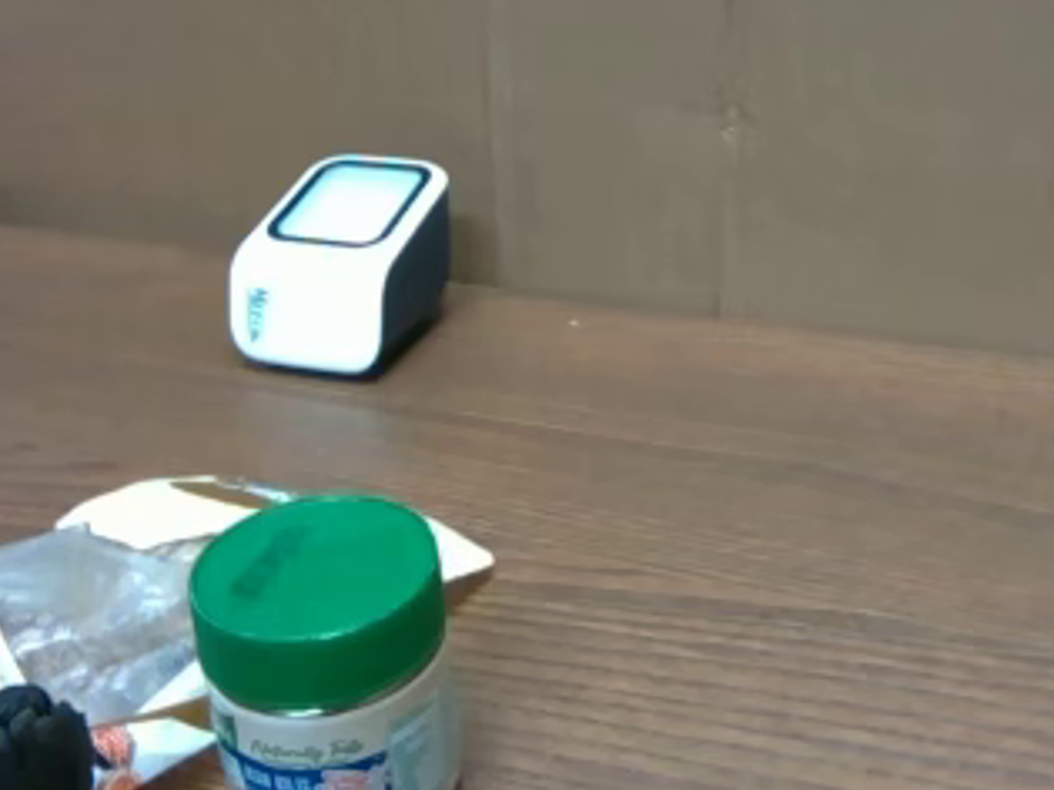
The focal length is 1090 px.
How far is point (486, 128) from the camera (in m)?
0.666
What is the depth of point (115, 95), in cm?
75.6
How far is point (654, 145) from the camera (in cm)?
63.4
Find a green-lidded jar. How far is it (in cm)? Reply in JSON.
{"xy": [322, 617], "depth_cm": 27.3}
